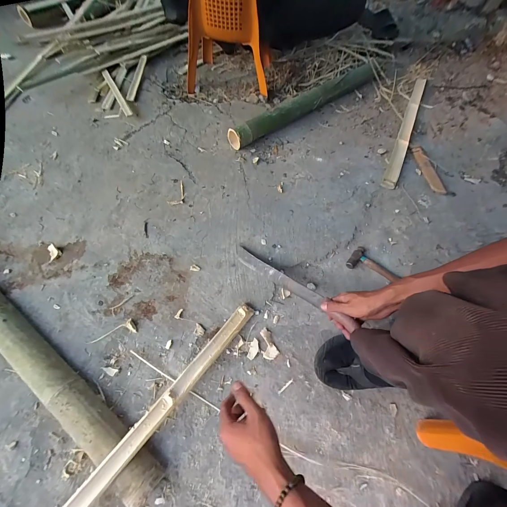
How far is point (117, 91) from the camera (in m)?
1.03
